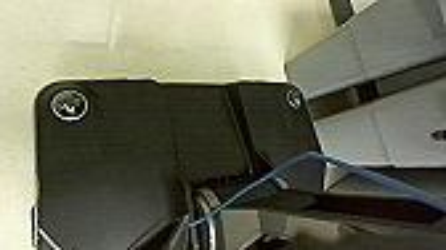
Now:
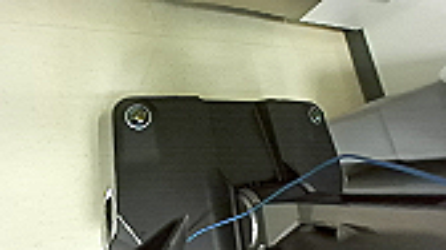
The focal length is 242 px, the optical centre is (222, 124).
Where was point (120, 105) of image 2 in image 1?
[48, 89]
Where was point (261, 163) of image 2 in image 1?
[230, 155]
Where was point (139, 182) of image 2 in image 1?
[70, 186]
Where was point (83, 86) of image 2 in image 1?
[22, 69]
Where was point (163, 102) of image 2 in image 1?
[106, 86]
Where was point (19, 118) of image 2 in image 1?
out of view
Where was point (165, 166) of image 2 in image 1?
[106, 165]
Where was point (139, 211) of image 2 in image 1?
[69, 223]
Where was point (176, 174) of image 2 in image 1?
[120, 174]
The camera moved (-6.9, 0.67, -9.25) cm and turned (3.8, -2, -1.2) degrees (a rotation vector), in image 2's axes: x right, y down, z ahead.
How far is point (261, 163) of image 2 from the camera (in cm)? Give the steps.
Same point in image 1: (230, 155)
Lens distortion: small
With the camera's turn undone = (230, 155) rotated by (-3.8, 2, 1.2) degrees = (238, 172)
Disparity in x = 238 − 261 = -23 px
Pixels from centre = 238 − 222 = 16 px
Depth = (focal length × move right − pixels from centre × move ahead) ÷ disparity = (242 × (-6.9) − 16 × (-9.25)) ÷ (-23) = (-1669.8 − (-148)) ÷ (-23) = -1521.8 ÷ (-23) = 66.2 cm
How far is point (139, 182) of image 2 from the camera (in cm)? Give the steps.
Same point in image 1: (70, 186)
Lens distortion: small
With the camera's turn undone = (70, 186) rotated by (-3.8, 2, 1.2) degrees = (77, 199)
Disparity in x = 77 − 139 = -62 px
Pixels from centre = 77 − 222 = -145 px
Depth = (focal length × move right − pixels from centre × move ahead) ÷ disparity = (242 × (-6.9) − (-145) × (-9.25)) ÷ (-62) = (-1669.8 − 1341.25) ÷ (-62) = -3011.05 ÷ (-62) = 48.6 cm
